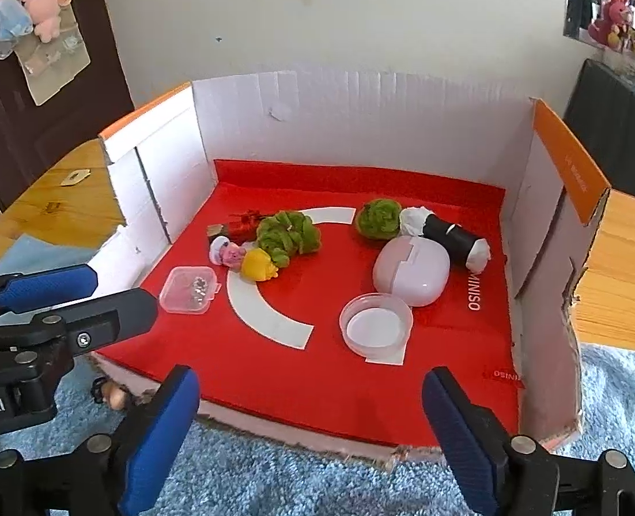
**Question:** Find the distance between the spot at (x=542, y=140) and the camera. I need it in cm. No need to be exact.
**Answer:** 17

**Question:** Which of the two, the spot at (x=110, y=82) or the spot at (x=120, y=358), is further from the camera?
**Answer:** spot at (x=110, y=82)

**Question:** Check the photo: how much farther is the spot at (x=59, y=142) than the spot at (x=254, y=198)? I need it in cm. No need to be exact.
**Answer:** 67

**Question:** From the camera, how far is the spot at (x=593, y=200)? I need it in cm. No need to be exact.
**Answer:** 10

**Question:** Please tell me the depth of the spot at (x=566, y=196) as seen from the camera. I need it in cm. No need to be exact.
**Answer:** 14

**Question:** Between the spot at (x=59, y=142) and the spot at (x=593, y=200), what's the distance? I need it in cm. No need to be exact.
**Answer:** 136

